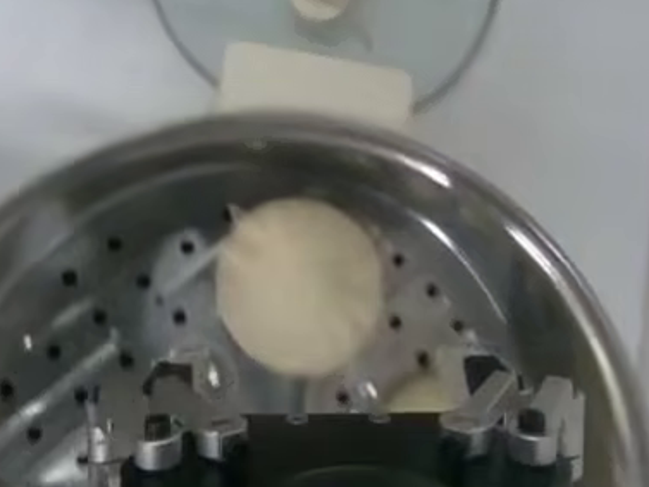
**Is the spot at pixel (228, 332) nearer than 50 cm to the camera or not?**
yes

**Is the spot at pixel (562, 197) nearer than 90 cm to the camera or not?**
yes

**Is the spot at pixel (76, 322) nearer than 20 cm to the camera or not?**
no

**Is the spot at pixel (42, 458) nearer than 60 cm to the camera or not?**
yes

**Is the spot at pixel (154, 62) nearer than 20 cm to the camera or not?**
no

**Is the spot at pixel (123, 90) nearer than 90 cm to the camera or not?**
yes

